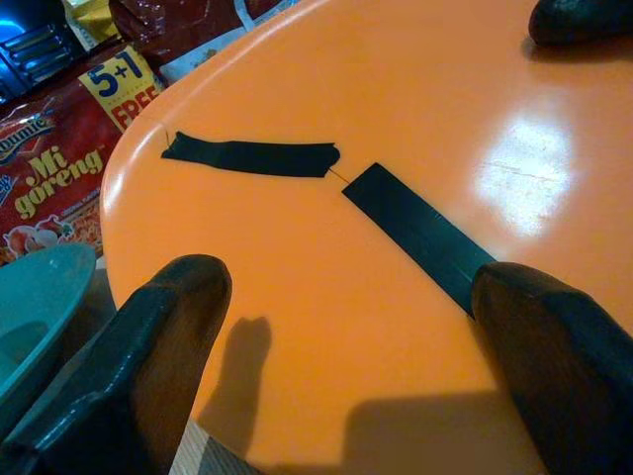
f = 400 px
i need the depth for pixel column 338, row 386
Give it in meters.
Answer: Around 0.106 meters.
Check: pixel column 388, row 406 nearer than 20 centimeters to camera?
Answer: Yes
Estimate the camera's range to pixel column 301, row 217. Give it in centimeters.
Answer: 14.6 centimeters.
